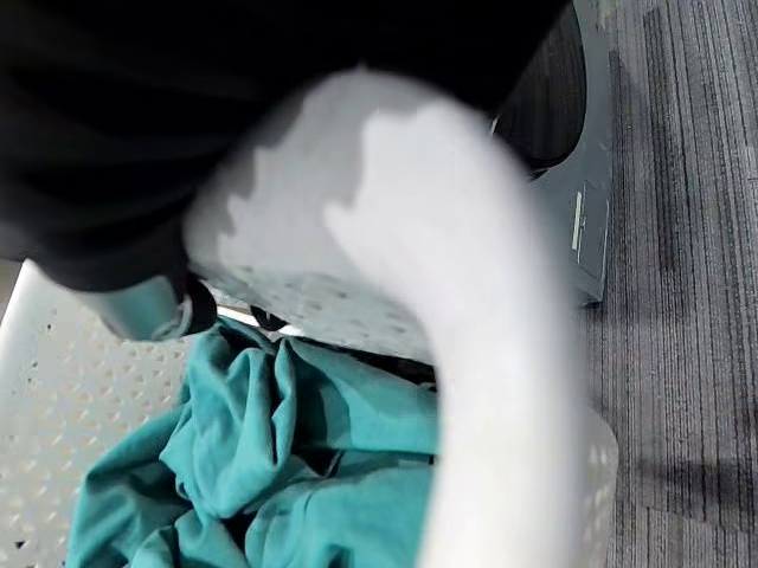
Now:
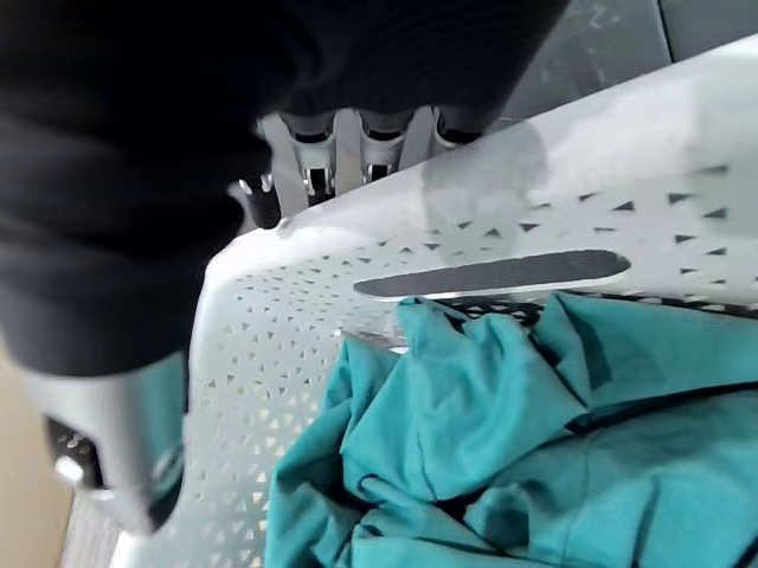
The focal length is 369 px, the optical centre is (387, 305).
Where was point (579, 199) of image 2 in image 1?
moved
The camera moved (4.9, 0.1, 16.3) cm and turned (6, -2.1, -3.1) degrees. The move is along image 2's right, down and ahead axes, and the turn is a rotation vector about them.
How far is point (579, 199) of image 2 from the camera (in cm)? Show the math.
In image 1: it moved, so can't triangulate
Estimated depth ≈ 5.4 cm
